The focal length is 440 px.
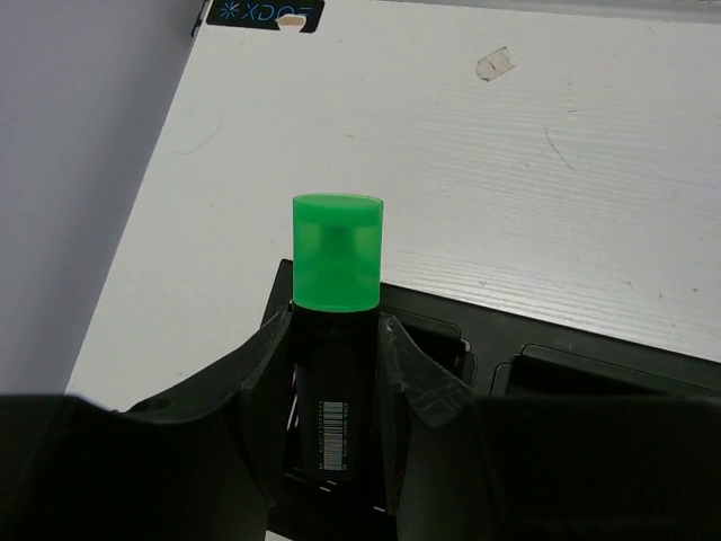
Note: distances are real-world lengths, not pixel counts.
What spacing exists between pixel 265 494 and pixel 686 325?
282mm

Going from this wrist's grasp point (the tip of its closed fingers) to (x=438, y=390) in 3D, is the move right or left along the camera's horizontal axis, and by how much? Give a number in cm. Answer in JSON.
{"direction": "right", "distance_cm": 2.2}

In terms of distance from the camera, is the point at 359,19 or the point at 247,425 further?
the point at 359,19

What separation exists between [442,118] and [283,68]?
0.146 metres

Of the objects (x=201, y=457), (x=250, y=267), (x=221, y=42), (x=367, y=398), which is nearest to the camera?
(x=201, y=457)

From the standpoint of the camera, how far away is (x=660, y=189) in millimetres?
293

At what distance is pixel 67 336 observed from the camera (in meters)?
0.366

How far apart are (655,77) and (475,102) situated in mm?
124

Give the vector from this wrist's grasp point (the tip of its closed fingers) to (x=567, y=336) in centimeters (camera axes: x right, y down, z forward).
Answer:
(8.5, 0.6, 1.4)

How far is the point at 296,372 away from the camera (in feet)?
0.474

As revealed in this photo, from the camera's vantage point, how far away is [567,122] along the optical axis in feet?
1.038

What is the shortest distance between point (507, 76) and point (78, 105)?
338 millimetres

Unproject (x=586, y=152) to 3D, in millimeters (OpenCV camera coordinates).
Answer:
(165, -86, 309)

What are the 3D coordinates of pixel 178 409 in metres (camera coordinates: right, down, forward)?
(-0.028, 0.021, 0.070)

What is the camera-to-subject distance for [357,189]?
33.8 cm

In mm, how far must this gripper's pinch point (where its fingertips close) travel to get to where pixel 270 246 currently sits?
205

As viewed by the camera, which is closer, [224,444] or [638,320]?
[224,444]

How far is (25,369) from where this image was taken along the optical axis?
1.149ft

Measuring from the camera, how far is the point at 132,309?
35.4cm

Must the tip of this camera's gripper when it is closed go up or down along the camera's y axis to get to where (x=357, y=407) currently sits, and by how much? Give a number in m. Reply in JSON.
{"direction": "down", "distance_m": 0.026}

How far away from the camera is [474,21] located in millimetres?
351

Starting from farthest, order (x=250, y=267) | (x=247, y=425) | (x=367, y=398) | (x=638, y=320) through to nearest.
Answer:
1. (x=250, y=267)
2. (x=638, y=320)
3. (x=367, y=398)
4. (x=247, y=425)

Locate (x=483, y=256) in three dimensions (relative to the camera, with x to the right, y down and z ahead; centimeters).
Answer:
(9.1, -1.3, 30.7)

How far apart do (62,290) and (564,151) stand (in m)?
0.409

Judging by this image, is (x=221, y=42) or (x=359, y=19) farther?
(x=221, y=42)

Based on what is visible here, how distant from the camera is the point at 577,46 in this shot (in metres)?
0.328

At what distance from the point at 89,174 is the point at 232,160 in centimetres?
12.4
